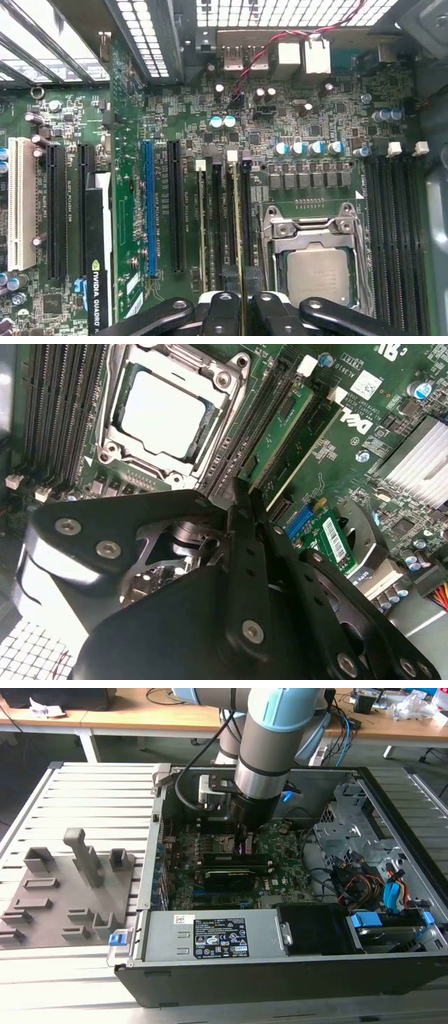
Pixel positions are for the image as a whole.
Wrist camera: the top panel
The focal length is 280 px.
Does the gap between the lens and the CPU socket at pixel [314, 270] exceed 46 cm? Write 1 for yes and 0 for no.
0

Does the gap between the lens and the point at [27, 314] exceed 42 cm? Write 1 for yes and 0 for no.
0

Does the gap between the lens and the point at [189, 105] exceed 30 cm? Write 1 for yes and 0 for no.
0

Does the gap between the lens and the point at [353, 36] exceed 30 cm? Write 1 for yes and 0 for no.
0

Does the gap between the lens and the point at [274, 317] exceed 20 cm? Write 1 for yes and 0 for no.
0

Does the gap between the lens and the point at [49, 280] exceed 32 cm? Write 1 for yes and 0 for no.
0

